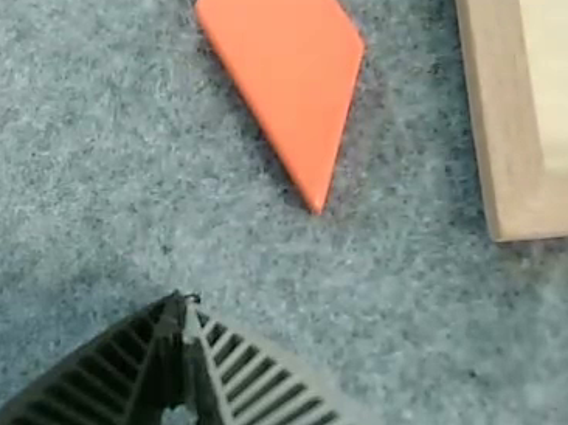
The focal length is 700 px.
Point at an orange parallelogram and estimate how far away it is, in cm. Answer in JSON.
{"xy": [275, 24], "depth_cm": 13.7}
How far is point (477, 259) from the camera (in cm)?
13.3
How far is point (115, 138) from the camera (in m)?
0.148
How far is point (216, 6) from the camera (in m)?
0.138
